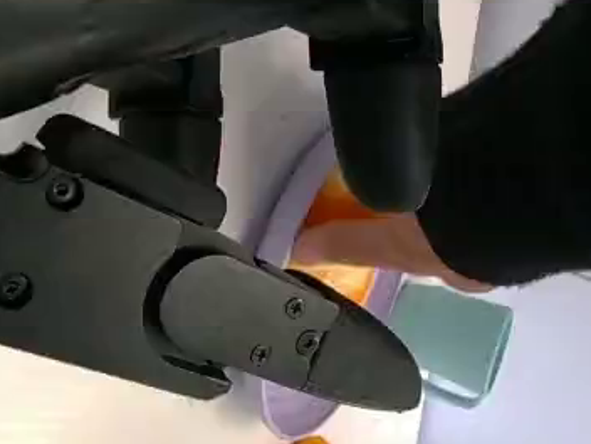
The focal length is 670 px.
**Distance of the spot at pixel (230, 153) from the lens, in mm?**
Depth: 290 millimeters.

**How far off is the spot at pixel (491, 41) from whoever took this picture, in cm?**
The depth is 59.8 centimeters.

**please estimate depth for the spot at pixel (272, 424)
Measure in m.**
Depth: 0.373 meters.

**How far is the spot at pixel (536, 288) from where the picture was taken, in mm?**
It's roughly 685 millimeters from the lens.

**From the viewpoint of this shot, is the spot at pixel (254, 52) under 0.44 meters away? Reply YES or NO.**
YES.

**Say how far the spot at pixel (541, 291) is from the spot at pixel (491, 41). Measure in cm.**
Roughly 26.7 centimeters in a straight line.

